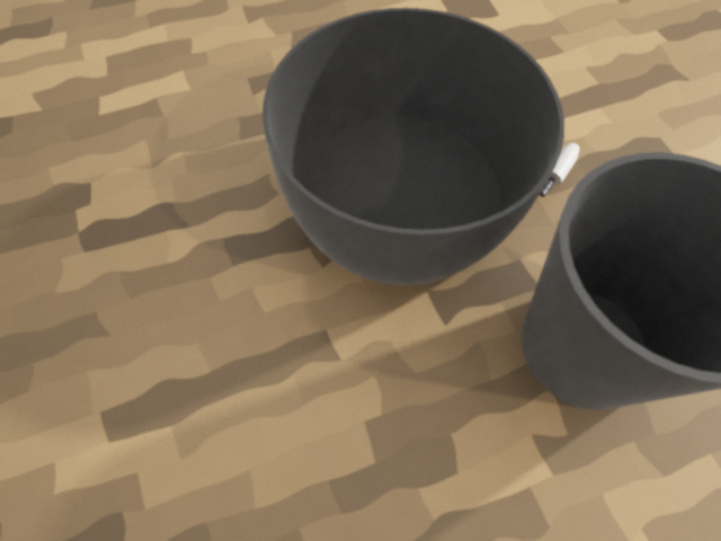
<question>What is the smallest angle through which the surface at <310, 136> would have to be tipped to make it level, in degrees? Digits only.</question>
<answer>74</answer>
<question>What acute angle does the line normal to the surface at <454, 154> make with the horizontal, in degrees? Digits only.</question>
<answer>90</answer>
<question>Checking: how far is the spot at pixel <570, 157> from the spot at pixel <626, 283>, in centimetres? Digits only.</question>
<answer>8</answer>
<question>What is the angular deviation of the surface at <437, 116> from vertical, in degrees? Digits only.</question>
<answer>20</answer>
